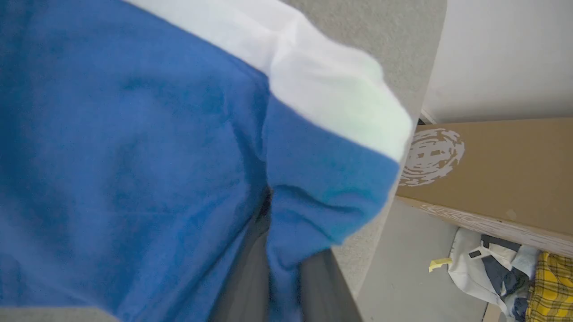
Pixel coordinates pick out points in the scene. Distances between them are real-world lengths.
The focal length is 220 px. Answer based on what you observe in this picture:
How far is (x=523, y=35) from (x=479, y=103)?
172 mm

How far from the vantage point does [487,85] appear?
45.0 centimetres

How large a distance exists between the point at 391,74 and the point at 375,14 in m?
0.054

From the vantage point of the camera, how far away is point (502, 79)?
42.6 centimetres

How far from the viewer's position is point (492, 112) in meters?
0.501

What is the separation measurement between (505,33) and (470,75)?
9.9 centimetres

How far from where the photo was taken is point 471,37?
15.26 inches

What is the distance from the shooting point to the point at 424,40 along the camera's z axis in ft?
0.762

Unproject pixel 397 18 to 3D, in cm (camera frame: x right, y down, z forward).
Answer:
(10.6, -15.5, 21.0)

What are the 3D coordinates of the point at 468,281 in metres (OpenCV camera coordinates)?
(0.916, 0.531, 1.091)

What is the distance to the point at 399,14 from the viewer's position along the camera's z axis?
0.212 m

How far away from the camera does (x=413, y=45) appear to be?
0.225 m

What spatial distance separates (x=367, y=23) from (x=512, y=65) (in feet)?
1.362

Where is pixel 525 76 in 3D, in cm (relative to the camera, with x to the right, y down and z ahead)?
(45.5, -19.3, 39.9)

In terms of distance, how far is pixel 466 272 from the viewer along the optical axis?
3.613ft

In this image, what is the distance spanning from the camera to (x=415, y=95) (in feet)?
0.743

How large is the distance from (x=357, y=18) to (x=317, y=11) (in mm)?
44
